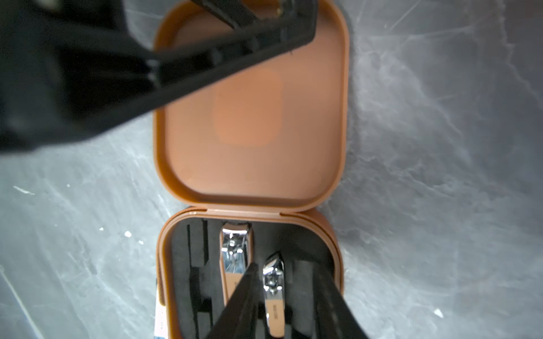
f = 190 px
Of the two, the point at (445, 71) and the point at (134, 147), which is closest to the camera? Reply in plain English.
Going with the point at (445, 71).
How far is the point at (445, 71) from the brown case at (249, 187)? Roughly is fine. Reply in plain English.
I'd say 12 cm.
What depth does the camera see the point at (177, 308) at? Roughly is fine. Reply in plain English.
Somewhere near 12 cm.
Could you estimate how far the brown case at (249, 187) is from the camera? Roughly is fine. Reply in plain English.
It's roughly 10 cm from the lens.
How far is the point at (347, 260) from me, looking through this camera? Roughly is fine. Reply in plain English.
Its depth is about 12 cm.
distance from camera to the point at (360, 315)? Roughly is fine. Reply in plain English.
It's about 12 cm away.
